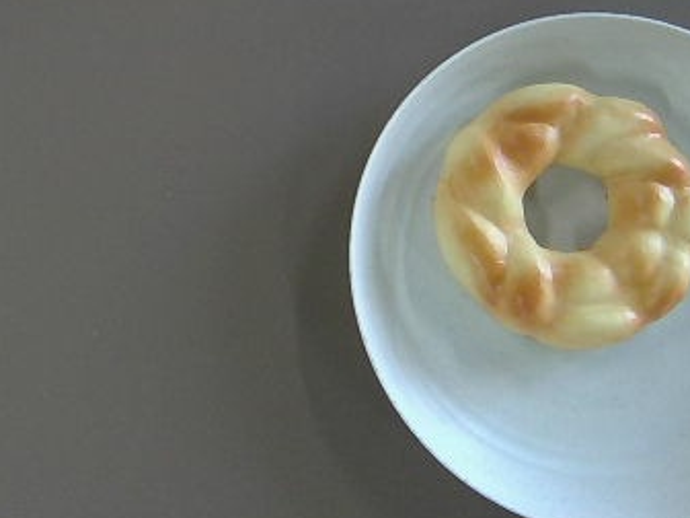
<question>What does the donut measure across?</question>
<answer>9.8 cm</answer>
<question>Please report the distance between the lens and the donut.</question>
<answer>35.9 cm</answer>
